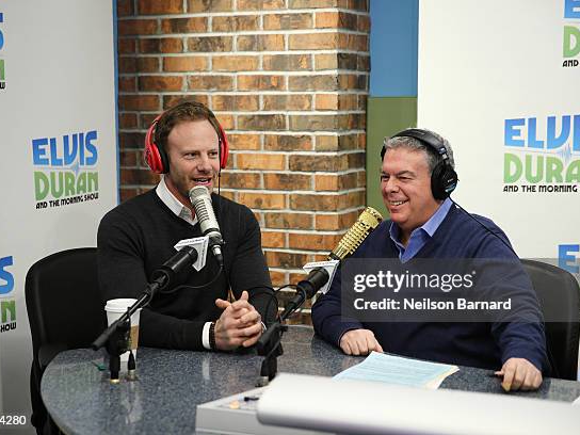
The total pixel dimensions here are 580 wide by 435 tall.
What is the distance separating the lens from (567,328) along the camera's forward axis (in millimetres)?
2345

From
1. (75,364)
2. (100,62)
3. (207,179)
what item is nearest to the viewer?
(75,364)

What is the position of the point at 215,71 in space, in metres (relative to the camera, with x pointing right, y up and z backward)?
(-0.32, 0.63, -3.61)

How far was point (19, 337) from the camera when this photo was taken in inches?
125

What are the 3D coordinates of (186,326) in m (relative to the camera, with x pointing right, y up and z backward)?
(-0.28, -0.30, -2.27)

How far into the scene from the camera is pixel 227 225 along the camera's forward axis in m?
2.64

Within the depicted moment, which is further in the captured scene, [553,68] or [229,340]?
[553,68]

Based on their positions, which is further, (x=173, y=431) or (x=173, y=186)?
(x=173, y=186)

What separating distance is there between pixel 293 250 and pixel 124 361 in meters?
1.57

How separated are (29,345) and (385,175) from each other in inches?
63.9

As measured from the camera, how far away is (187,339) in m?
2.24

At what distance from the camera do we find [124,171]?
154 inches

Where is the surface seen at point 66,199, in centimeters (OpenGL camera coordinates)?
(-92, 7, -343)

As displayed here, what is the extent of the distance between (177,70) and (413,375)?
219 cm

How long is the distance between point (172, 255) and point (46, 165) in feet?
3.45

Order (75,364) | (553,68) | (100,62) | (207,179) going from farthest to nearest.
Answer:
1. (100,62)
2. (553,68)
3. (207,179)
4. (75,364)

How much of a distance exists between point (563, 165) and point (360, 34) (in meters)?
1.02

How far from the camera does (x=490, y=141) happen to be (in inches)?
124

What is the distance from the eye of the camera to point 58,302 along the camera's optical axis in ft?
9.24

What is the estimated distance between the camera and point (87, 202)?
3576mm

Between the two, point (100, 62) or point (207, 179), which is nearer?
point (207, 179)

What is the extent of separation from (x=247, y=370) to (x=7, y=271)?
55.8 inches

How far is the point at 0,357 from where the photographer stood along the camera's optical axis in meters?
3.09
